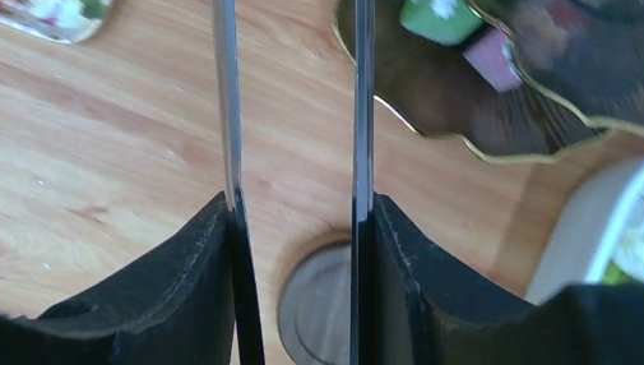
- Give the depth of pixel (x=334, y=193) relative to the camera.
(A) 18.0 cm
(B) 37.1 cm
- B
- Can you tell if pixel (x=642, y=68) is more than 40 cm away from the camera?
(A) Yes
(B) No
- B
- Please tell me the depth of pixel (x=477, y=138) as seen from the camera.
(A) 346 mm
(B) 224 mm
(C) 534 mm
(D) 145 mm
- A
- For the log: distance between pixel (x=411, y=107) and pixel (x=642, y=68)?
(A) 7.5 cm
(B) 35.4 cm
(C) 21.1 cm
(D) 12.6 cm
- D
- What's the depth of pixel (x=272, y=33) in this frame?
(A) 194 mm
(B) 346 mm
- B
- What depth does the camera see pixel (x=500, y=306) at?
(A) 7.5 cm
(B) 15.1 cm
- A
